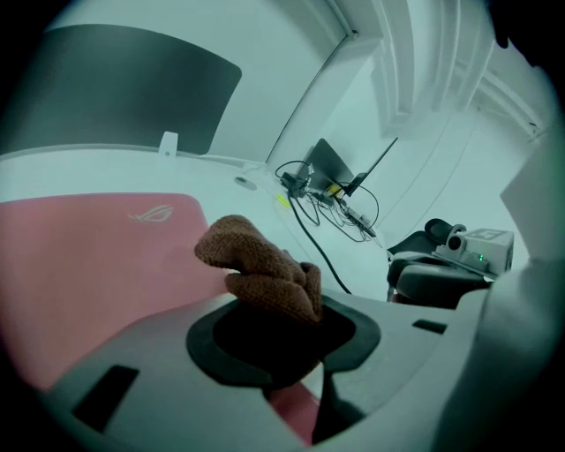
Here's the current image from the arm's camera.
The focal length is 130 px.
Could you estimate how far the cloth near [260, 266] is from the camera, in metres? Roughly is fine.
0.07 metres.
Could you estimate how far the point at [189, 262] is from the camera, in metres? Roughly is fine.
0.12 metres.
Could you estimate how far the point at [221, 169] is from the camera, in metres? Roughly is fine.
0.33 metres.
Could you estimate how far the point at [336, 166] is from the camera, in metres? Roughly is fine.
0.80 metres.
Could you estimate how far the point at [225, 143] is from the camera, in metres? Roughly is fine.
0.55 metres.
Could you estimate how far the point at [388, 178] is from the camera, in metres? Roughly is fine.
1.17 metres.
